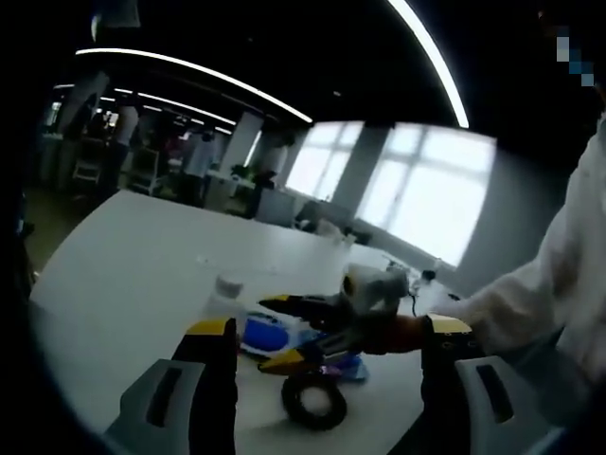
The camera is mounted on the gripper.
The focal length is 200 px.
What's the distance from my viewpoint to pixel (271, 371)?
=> 0.175 meters
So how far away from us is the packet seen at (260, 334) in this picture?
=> 0.336 meters
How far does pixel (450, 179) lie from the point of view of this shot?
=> 2.164 meters
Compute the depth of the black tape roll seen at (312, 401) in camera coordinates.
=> 0.237 meters
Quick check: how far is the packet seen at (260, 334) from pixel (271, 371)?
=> 0.178 meters
